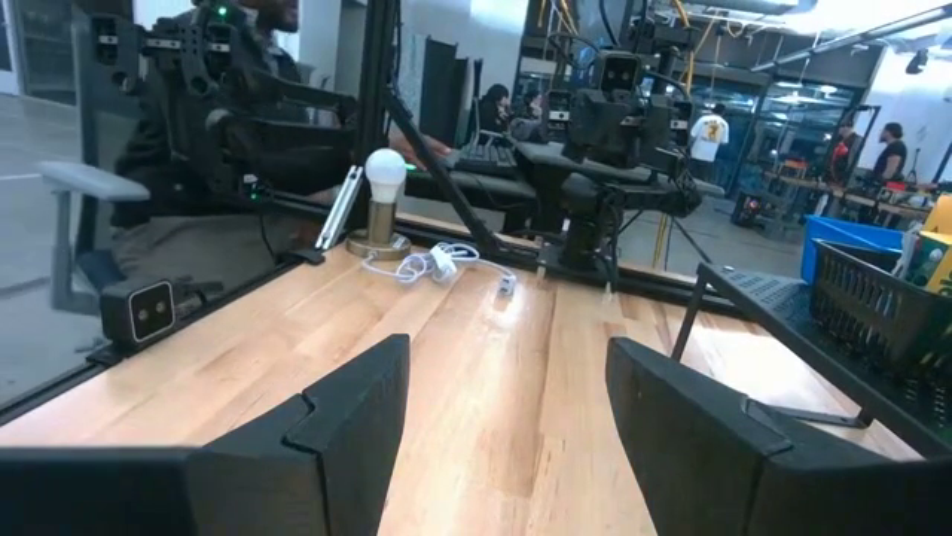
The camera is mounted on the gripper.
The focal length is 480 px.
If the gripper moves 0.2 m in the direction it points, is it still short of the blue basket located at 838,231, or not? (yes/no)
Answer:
yes
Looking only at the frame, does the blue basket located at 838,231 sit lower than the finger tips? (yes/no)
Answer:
no
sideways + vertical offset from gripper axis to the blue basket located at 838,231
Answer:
right: 31.4 cm, then down: 6.1 cm
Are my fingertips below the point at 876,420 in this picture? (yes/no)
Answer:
no
